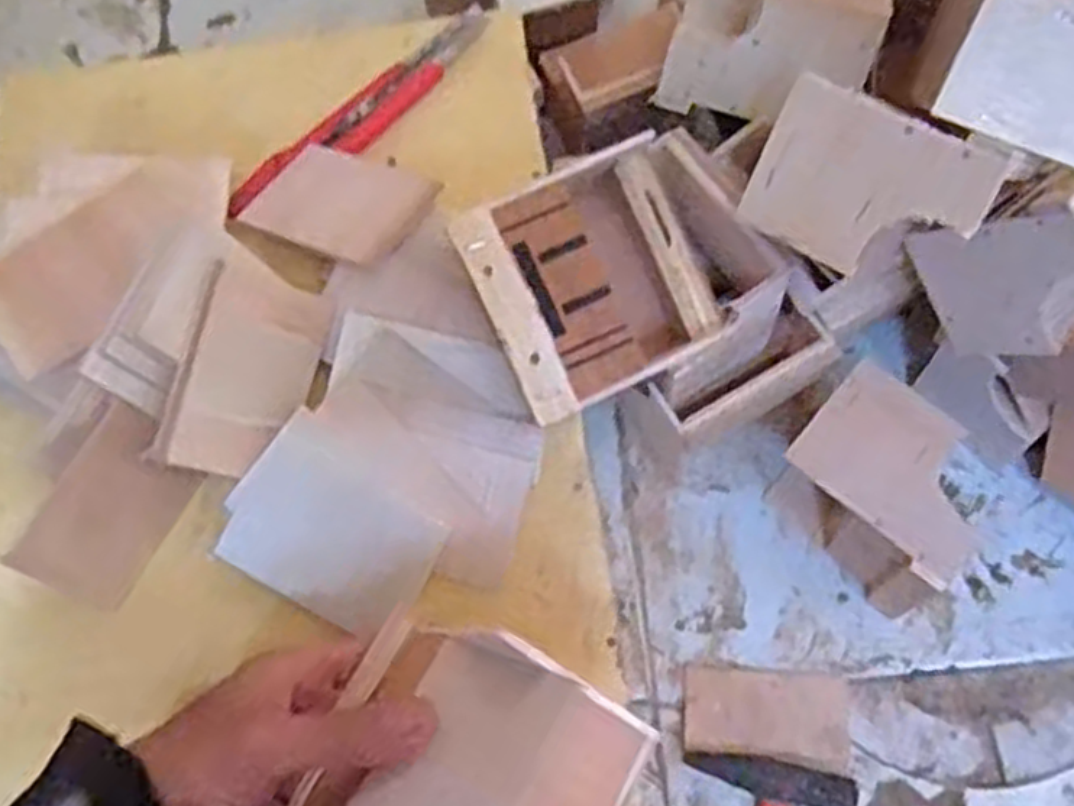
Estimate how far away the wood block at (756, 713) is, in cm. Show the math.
Edges: (681, 715), (848, 725)
Real size ≈ 9.4 cm
Apparent size = √((848 - 681)² + (725 - 715)²) = 167 px
Focal length ≈ 1030 px
Depth = focal length × real size / apparent size = 1030 × 9.4 / 167 = 58.0 cm
